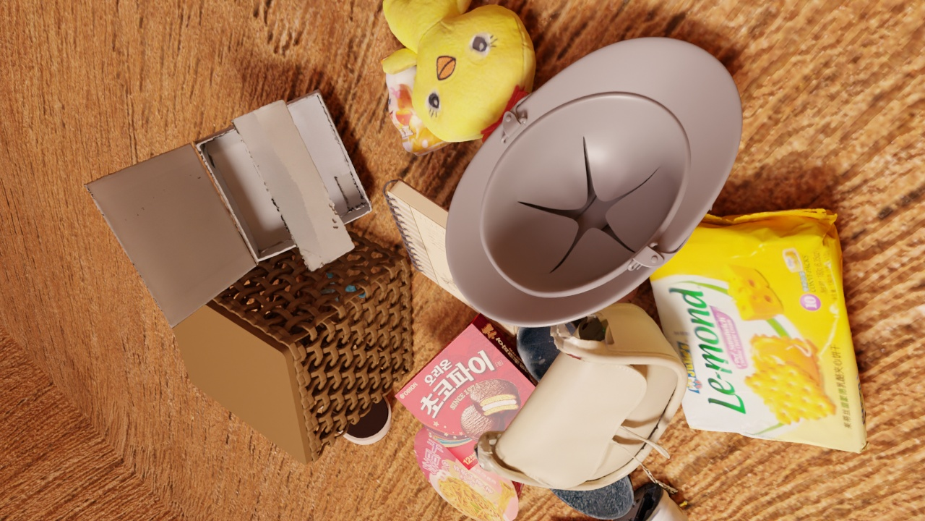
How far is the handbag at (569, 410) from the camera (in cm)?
62.6
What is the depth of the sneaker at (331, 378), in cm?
111.0
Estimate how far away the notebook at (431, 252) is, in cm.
74.3
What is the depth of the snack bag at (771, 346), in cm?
59.1
